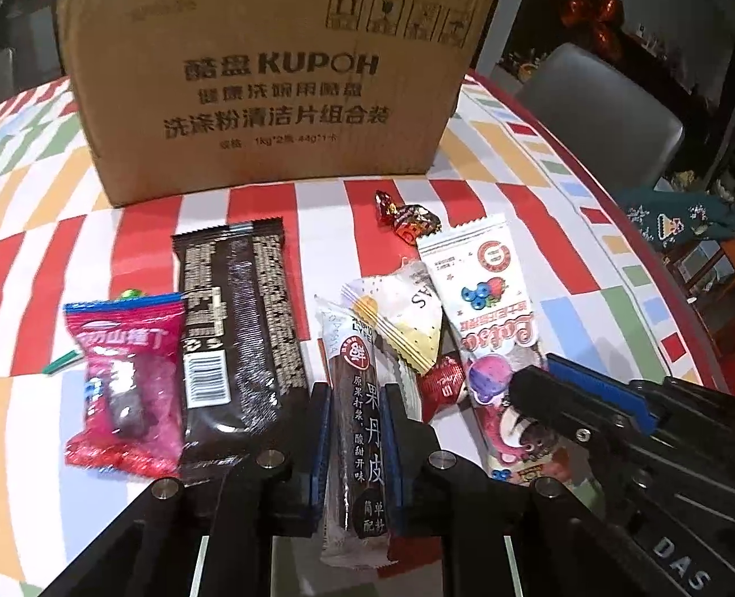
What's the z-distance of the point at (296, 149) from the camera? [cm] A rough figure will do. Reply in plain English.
The distance between the lens and the point at (296, 149) is 20 centimeters.
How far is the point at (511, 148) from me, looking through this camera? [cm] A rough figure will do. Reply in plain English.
The camera is separated from the point at (511, 148) by 33 centimeters.
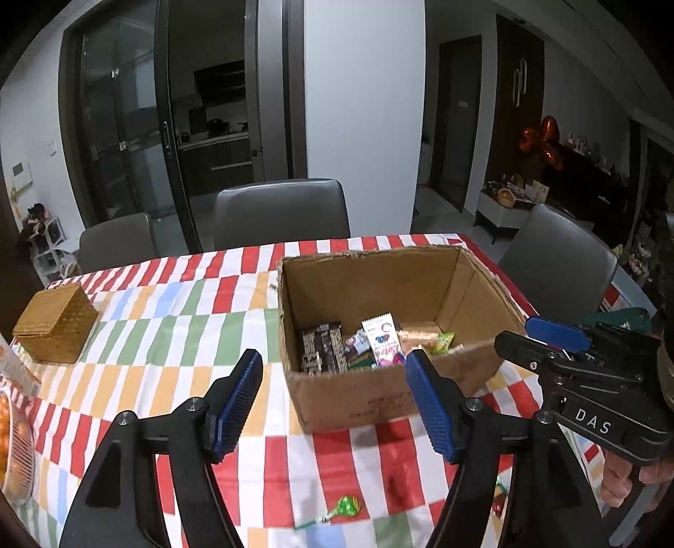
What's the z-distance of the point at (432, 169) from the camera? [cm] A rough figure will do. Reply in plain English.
The distance between the lens and the point at (432, 169) is 316 centimeters.
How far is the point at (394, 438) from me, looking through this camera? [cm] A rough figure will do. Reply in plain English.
The camera is separated from the point at (394, 438) by 27 centimeters.
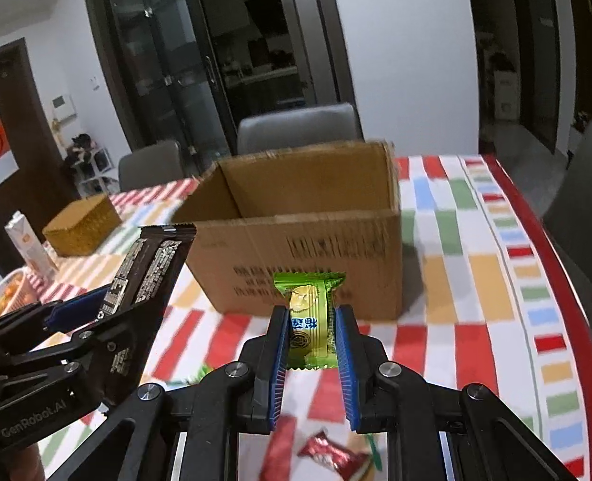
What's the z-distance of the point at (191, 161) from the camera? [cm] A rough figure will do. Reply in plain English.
The distance between the lens and the point at (191, 161) is 191 centimeters.
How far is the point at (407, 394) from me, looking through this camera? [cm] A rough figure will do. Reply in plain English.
The camera is separated from the point at (407, 394) by 7 centimeters.
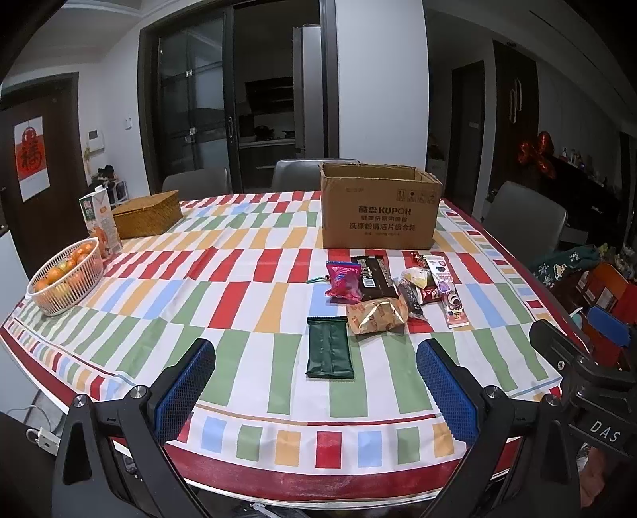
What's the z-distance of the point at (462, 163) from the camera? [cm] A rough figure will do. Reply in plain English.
The distance between the lens and the point at (462, 163) is 285 centimeters.
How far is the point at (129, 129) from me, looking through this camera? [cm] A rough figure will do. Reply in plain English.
The camera is separated from the point at (129, 129) by 136 centimeters.
